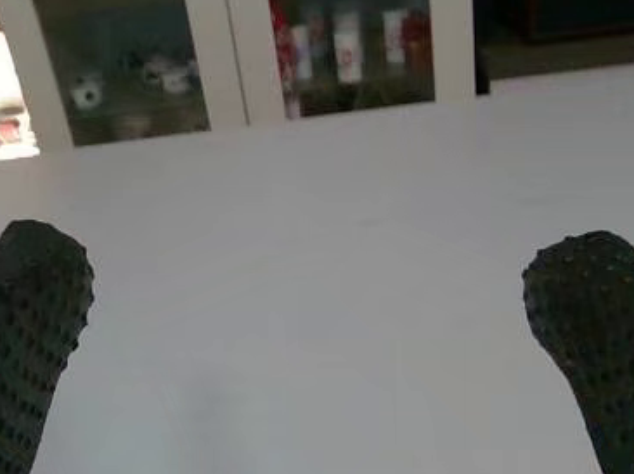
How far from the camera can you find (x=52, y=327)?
0.289ft

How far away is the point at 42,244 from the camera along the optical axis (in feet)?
0.295

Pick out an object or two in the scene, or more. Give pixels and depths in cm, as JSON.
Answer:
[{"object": "cabinet", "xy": [234, 9], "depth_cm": 96.4}]

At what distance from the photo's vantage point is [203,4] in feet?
3.154

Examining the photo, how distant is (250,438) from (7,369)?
7.86 inches

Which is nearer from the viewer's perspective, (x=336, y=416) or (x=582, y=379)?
(x=582, y=379)

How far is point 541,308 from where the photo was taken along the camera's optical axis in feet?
0.350

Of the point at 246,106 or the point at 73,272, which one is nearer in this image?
the point at 73,272

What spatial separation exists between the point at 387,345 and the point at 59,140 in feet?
2.873

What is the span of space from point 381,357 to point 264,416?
56mm

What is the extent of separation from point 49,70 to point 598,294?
3.402 feet

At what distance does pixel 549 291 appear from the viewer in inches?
4.10

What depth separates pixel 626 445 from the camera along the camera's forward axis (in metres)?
0.087

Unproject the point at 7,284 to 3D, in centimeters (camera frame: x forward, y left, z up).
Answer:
(7.6, 3.5, -0.5)

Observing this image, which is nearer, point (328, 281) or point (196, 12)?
point (328, 281)

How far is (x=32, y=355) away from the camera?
82mm

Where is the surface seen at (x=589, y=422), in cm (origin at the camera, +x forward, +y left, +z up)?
(9.6, -3.6, -2.5)

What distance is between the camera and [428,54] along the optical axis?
1000 mm
